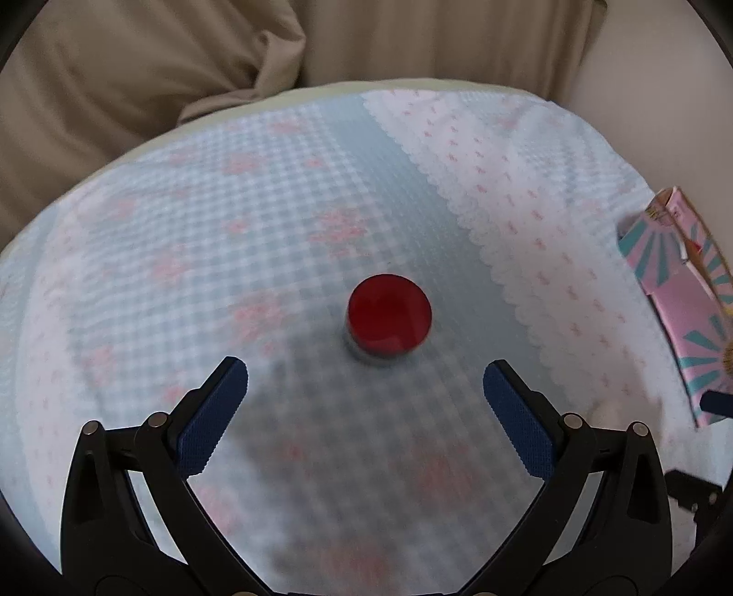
Operator: Point to the red lid.
Robot: (389, 319)
Operator: Camera distance of the surface at (412, 374)?
Robot: About 18.8 centimeters
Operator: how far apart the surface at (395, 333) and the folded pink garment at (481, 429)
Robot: Not visible
Operator: If you measured from the camera, would the surface at (292, 106) or the surface at (363, 180) be closer?
Robot: The surface at (363, 180)
